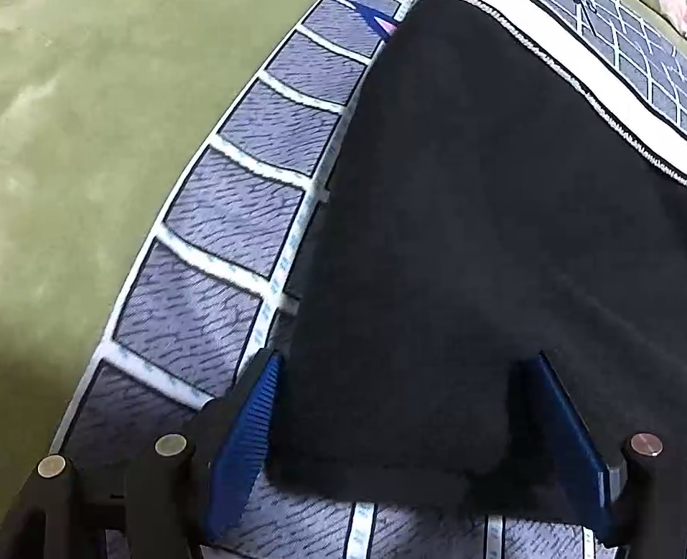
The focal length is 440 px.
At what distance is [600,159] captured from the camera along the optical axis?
0.577 ft

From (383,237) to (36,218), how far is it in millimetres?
105

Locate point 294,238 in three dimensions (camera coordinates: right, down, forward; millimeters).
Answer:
(-15, -12, 133)

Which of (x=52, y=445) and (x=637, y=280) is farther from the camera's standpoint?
(x=637, y=280)

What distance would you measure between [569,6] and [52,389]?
1.327 feet

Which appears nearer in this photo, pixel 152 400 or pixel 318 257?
pixel 152 400

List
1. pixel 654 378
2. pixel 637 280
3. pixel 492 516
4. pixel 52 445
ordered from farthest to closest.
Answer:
pixel 637 280
pixel 654 378
pixel 492 516
pixel 52 445

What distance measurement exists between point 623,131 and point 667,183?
1.50 inches

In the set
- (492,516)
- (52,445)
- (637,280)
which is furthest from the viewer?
(637,280)

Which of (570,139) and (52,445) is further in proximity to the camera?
(570,139)

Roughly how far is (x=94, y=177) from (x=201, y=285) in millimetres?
50

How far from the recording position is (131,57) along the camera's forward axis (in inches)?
5.55

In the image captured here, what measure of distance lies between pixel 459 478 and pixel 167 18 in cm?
20.0

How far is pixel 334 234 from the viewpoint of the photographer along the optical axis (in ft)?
0.42

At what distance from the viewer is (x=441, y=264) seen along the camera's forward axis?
0.13m

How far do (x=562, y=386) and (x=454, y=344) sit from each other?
3.4cm

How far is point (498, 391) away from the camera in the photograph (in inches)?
4.45

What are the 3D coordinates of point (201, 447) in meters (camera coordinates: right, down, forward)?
(-0.028, 0.032, 0.078)

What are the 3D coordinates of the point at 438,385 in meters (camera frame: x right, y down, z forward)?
(0.024, 0.028, 0.112)

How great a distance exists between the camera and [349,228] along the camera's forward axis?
12.7 cm

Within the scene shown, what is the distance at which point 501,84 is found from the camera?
169 mm

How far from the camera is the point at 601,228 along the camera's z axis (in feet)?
0.55

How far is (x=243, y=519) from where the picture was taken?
97 millimetres
